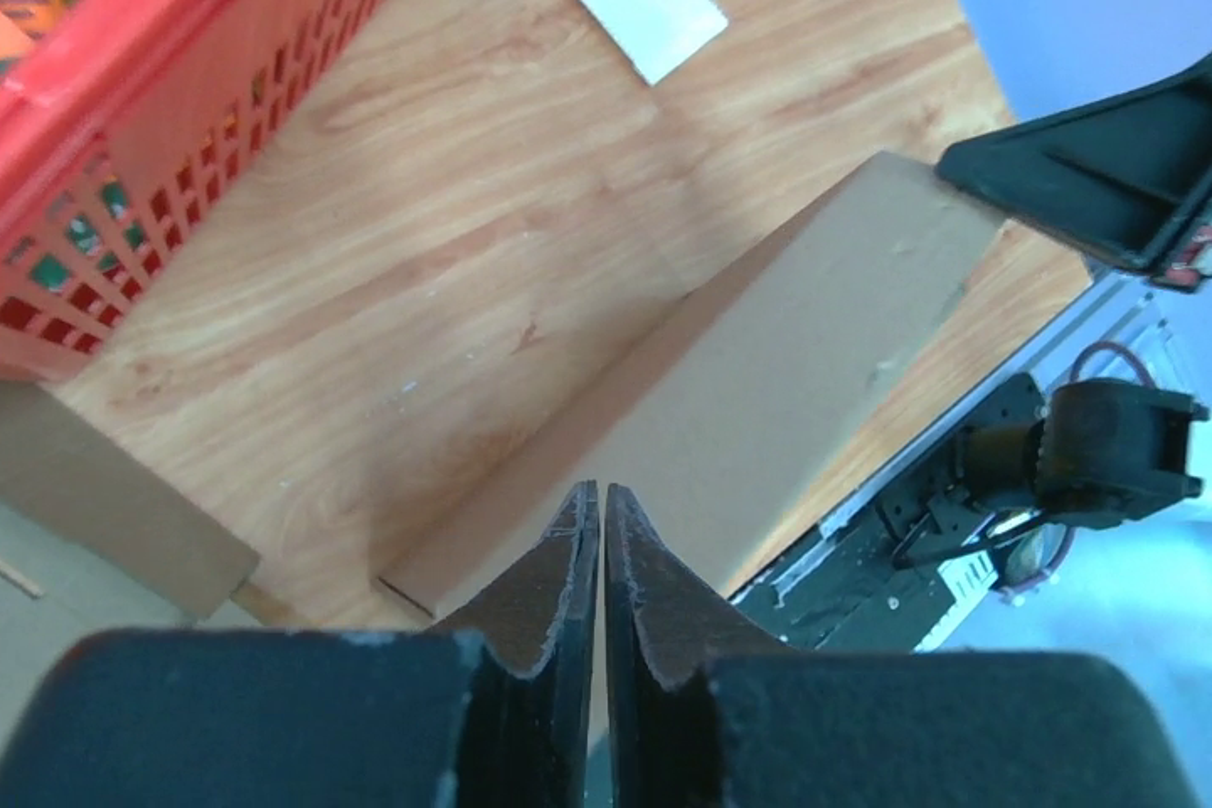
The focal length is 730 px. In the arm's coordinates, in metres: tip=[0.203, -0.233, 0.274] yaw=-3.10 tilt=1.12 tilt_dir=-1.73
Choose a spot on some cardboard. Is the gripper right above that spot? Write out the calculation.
Cardboard: pixel (716, 419)
Where the gripper would land: (412, 525)
Offset right in the image: about 0.069 m
Offset up in the image: about 0.032 m
Image right, in the arm's axes = (cos(yaw), sin(yaw)) = (cos(-3.10), sin(-3.10)) = (-0.999, -0.042)
Image up, in the arm's axes = (-sin(yaw), cos(yaw)) = (0.042, -0.999)
Move = offset right * image right + offset up * image up = 0.069 * (-0.999, -0.042) + 0.032 * (0.042, -0.999) = (-0.068, -0.035) m
Target = tip + move = (0.203, -0.233) + (-0.068, -0.035) = (0.135, -0.268) m
Length of the move = sqrt((-0.068)^2 + (-0.035)^2) = 0.076 m
Lined up (within 0.02 m)? 0.076 >= 0.02, so no
